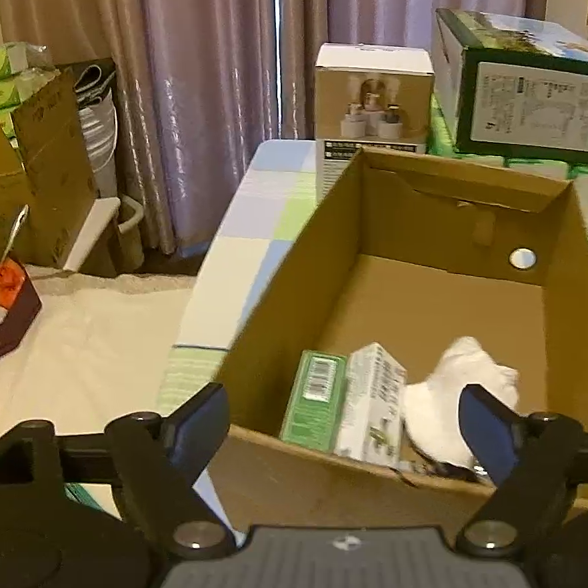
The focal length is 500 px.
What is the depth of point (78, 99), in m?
1.19
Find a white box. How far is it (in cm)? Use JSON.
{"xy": [377, 99], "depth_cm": 53.7}
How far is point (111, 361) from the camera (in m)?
0.76
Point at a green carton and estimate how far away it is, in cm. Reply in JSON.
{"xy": [317, 392], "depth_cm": 32.6}
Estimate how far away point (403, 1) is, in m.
1.32
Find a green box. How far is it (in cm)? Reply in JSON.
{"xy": [533, 105], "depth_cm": 50.1}
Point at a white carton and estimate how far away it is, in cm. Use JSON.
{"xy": [377, 405], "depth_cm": 34.2}
